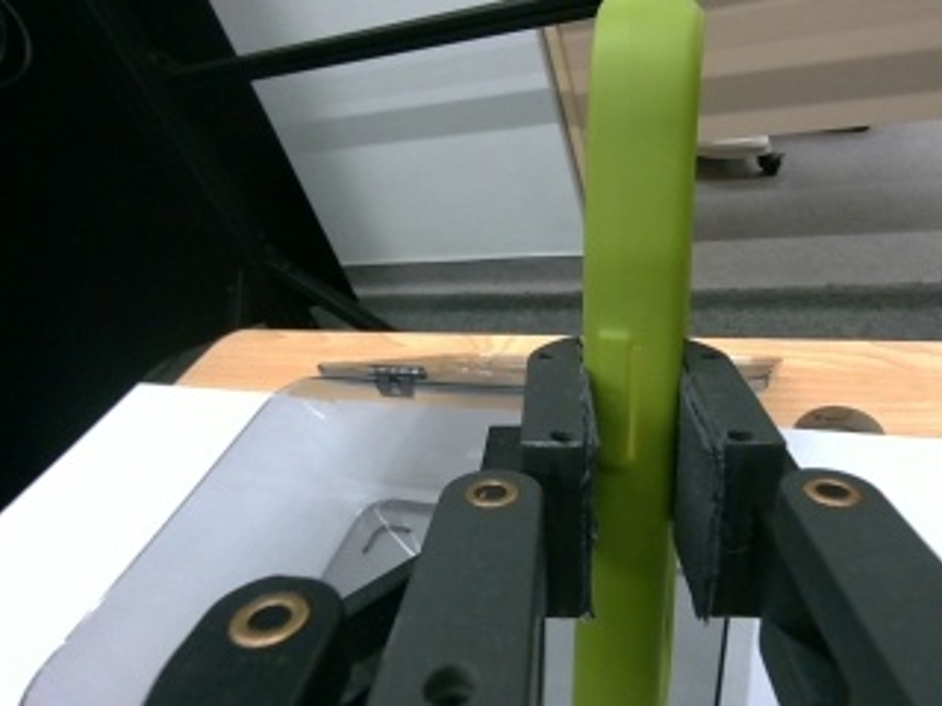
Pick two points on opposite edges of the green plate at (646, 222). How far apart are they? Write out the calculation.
Actual span ≈ 1.4 cm
Edges: (581, 350), (684, 355)
Span in pixels = √((684 - 581)² + (355 - 350)²) = 103 px
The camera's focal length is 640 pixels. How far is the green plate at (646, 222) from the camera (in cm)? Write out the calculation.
Distance from the camera = focal length × actual span / span in pixels = 640 × 1.4 / 103 = 8.7 cm
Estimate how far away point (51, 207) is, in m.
1.218
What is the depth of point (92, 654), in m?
0.235
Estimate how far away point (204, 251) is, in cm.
147.8
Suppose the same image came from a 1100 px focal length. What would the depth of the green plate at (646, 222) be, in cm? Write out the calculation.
Distance from the camera = focal length × actual span / span in pixels = 1100 × 1.4 / 103 = 15.0 cm
